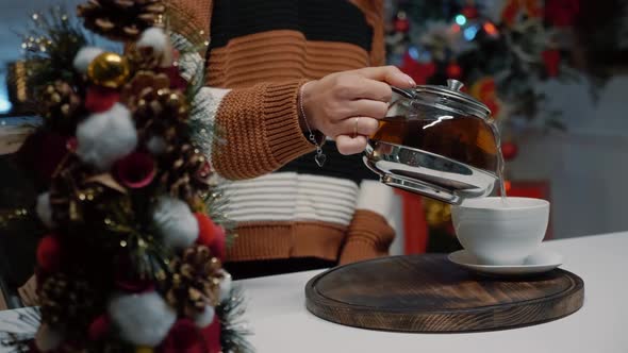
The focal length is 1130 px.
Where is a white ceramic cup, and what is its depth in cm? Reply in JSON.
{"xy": [500, 228], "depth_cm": 139.1}
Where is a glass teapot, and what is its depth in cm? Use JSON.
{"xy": [436, 144], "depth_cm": 133.3}
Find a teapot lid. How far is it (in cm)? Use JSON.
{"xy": [453, 98], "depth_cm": 134.2}
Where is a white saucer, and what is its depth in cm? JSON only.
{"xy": [523, 269], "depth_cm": 138.9}
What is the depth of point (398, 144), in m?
1.344
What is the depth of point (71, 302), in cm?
99.8
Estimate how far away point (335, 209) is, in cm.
186.8
